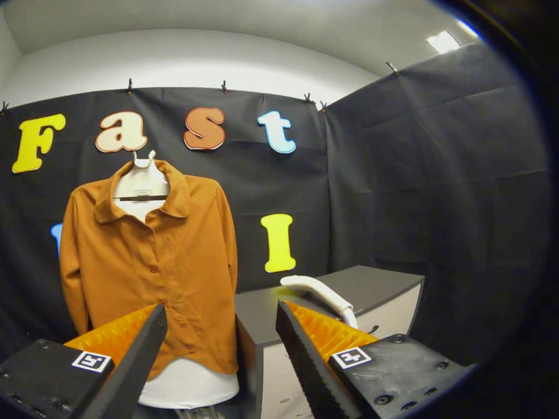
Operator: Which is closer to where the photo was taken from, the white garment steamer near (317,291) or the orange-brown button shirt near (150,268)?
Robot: the orange-brown button shirt
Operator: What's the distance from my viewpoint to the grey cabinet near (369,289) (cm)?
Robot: about 57.0 centimetres
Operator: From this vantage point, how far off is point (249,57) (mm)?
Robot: about 1314 millimetres
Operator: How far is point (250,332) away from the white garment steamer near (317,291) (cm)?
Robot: about 22.0 centimetres
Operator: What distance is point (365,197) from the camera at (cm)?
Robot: about 118.9 centimetres
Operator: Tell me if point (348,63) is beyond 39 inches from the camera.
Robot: yes
